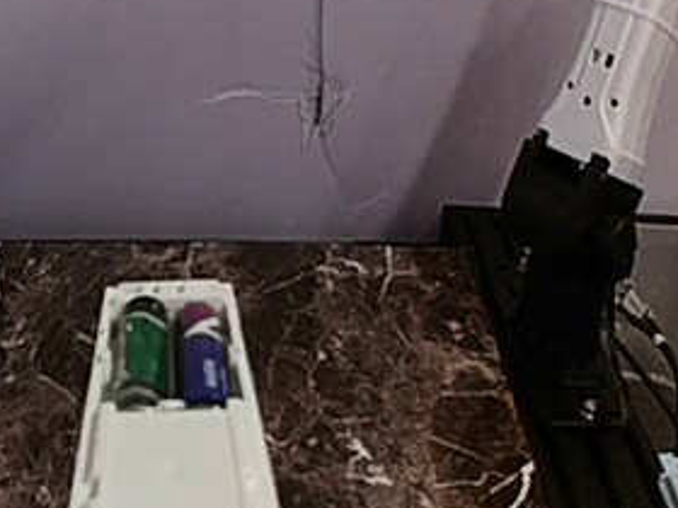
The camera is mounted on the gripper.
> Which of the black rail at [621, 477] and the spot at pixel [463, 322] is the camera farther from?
spot at pixel [463, 322]
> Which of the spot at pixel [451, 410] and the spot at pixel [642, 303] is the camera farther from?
spot at pixel [642, 303]
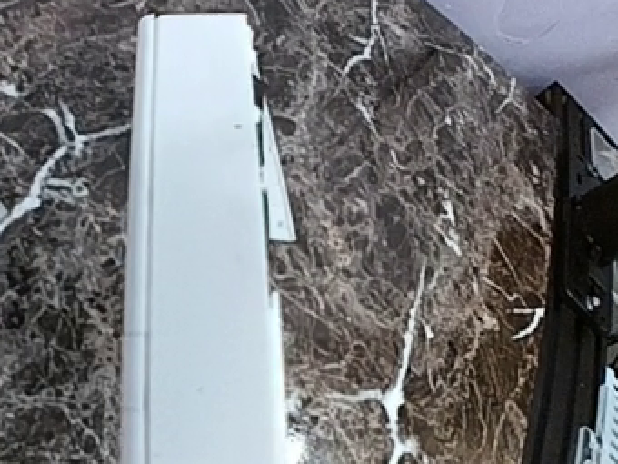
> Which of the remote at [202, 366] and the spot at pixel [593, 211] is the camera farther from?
spot at pixel [593, 211]
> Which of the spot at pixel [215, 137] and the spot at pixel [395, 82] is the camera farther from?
spot at pixel [395, 82]
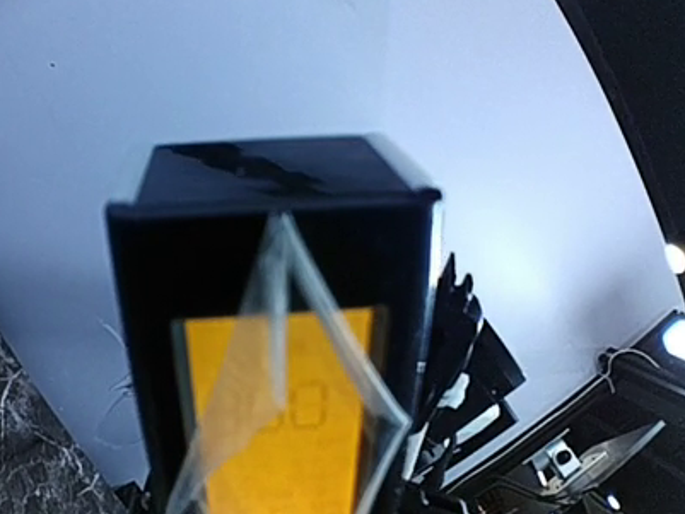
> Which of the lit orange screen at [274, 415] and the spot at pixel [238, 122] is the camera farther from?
spot at pixel [238, 122]
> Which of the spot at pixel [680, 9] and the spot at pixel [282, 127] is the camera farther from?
spot at pixel [680, 9]
